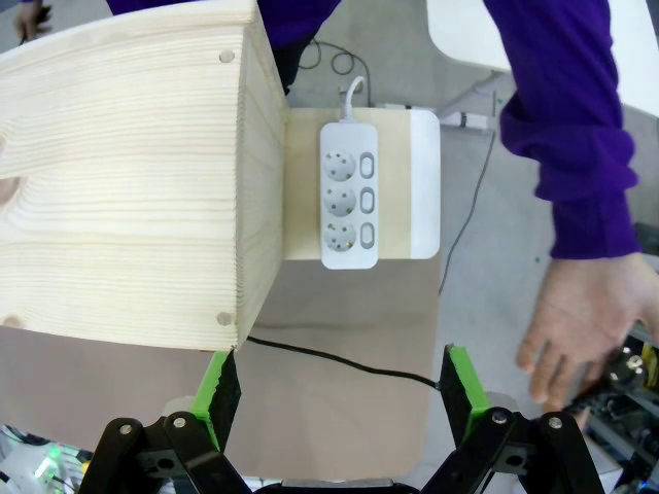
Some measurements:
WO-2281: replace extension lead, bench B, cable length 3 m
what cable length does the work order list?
3 m
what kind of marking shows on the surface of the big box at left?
It has pale wood grain lines with a few darker knots.
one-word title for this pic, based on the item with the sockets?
Electricity
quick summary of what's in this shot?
A gripper with green-edged fingers faces a wooden box and a white power strip, with a person in purple sleeves nearby.
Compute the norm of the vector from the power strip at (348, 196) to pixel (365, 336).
Just about 23.0 centimeters.
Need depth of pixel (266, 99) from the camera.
About 26.7 centimeters from the camera.
